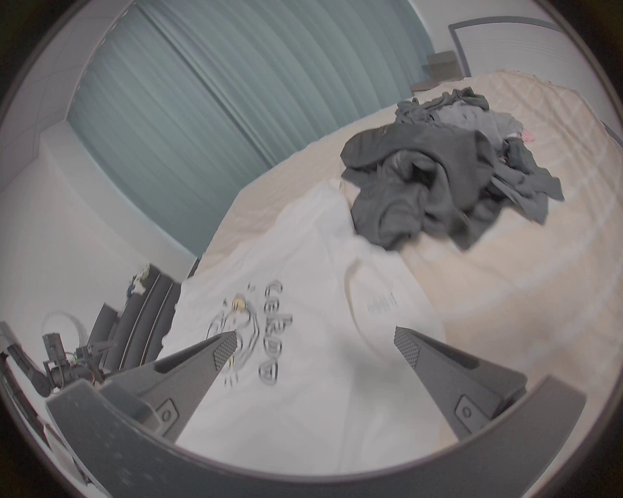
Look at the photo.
Of the pair the point at (174,254) and the point at (417,128), the one farther out is the point at (174,254).
Along the camera's viewing axis, the point at (294,224) is 37.8 cm out.
Between the point at (198,253) and the point at (440,148), the one closer to the camera is the point at (440,148).
The estimated distance from the point at (198,253) to the point at (174,254) is 31.9 cm.
